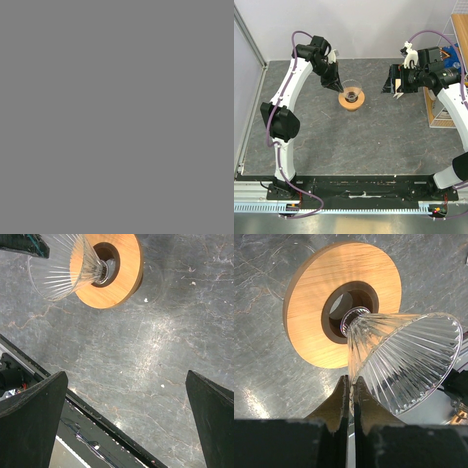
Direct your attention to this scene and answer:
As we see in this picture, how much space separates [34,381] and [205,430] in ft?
1.91

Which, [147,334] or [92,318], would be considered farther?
[92,318]

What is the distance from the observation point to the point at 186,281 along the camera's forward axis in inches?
14.81

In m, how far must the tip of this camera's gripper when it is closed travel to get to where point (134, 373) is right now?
0.31

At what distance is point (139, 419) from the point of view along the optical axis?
1.501 feet

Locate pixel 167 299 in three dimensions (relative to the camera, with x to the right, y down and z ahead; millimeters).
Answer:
(97, -98, 399)

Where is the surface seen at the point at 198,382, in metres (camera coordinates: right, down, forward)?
(0.049, 0.019, 0.124)

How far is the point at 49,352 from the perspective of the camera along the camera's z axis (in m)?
0.59

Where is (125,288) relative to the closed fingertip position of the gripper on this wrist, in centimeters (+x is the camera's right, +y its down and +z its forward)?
(0.5, -10.1, 13.2)

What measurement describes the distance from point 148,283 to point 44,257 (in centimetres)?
21.6

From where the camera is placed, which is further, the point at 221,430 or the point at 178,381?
the point at 178,381

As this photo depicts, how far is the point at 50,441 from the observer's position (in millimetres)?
121

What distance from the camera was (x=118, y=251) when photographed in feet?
0.92

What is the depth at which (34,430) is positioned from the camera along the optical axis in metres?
0.10

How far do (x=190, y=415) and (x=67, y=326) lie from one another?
35.7cm

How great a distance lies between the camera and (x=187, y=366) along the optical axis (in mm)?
391

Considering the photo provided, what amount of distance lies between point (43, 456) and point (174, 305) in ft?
1.14

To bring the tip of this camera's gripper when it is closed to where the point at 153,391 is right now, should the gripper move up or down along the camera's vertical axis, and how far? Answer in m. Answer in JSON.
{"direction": "down", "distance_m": 0.066}

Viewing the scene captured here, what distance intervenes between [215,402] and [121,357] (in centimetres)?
37.0

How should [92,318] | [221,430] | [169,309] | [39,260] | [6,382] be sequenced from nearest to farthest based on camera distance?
[221,430] < [39,260] < [169,309] < [92,318] < [6,382]

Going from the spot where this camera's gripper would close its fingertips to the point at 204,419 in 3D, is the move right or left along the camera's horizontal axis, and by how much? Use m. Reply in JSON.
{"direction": "right", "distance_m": 0.042}

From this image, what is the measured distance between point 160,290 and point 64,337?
0.908 ft

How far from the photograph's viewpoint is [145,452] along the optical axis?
0.47 meters

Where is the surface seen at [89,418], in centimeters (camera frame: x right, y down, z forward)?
(-6.9, 17.2, 53.4)

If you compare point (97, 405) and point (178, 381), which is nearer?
point (178, 381)

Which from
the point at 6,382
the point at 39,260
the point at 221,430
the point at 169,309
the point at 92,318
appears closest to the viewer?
the point at 221,430

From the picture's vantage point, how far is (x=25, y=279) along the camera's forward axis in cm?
60.7
